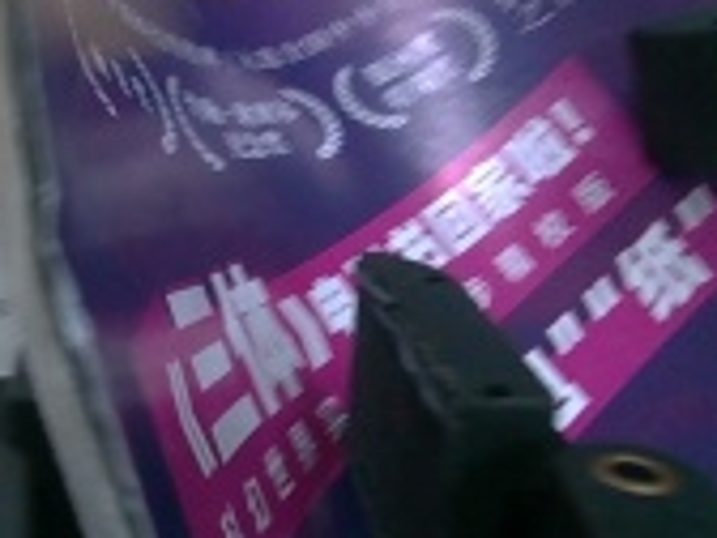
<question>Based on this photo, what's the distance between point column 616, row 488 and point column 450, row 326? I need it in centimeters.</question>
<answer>2.2 centimeters.</answer>
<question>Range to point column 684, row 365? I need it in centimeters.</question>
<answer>14.6 centimeters.</answer>
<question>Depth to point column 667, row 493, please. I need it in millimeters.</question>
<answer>73 millimeters.</answer>
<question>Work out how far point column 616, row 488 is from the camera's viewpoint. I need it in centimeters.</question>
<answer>7.3 centimeters.</answer>
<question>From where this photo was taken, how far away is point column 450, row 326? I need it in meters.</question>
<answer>0.089 meters.</answer>
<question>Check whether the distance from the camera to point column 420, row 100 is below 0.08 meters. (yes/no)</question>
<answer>No.</answer>
